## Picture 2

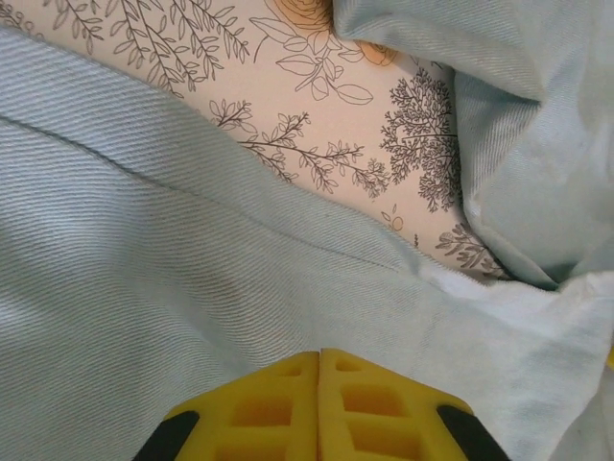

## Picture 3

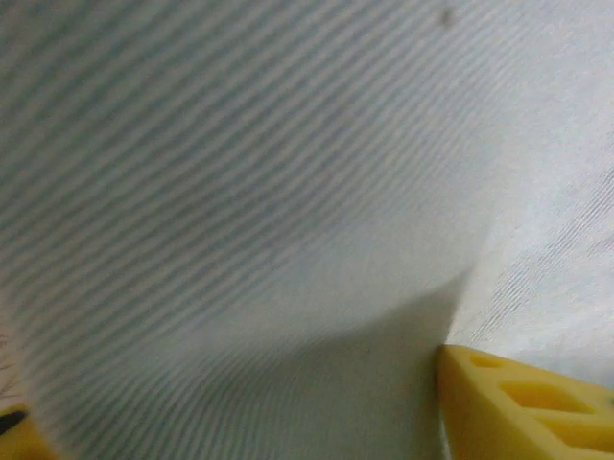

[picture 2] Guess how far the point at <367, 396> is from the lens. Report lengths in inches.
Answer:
2.8 inches from the camera.
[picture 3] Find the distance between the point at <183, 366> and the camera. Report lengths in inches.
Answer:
Its depth is about 2.6 inches.
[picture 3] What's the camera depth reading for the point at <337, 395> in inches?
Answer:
That's 3.5 inches.
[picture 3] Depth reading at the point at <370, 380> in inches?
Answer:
The point at <370, 380> sits about 3.7 inches away.
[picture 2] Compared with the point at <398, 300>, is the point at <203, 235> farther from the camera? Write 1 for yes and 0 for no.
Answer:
0
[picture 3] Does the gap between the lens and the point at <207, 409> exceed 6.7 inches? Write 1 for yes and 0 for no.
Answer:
0
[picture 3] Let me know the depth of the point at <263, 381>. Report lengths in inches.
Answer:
3.1 inches, roughly.
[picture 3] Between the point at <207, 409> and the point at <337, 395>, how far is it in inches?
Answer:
Looks like 1.2 inches.
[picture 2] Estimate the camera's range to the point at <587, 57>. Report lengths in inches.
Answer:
Its depth is about 10.5 inches.
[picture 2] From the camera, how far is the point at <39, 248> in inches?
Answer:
Close to 4.3 inches.
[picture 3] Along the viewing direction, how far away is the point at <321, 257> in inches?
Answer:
I'd estimate 2.9 inches.
